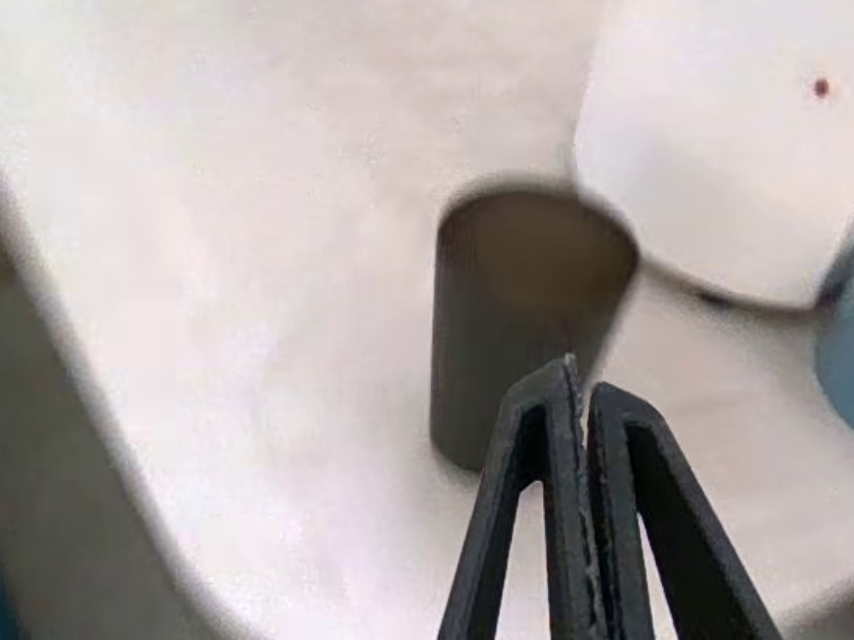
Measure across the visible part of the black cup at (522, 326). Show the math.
Real size ≈ 6.9 cm
Endpoints: (434, 323), (608, 330)
Apparent size = √((608 - 434)² + (330 - 323)²) = 174 px
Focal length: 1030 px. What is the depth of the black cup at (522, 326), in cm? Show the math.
Depth = focal length · real size / apparent size = 1030 · 6.9 / 174 = 40.8 cm
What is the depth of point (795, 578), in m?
0.452
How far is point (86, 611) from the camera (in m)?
1.207
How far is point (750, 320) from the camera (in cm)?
55.9
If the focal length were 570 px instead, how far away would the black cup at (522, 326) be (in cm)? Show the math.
Depth = focal length · real size / apparent size = 570 · 6.9 / 174 = 22.6 cm
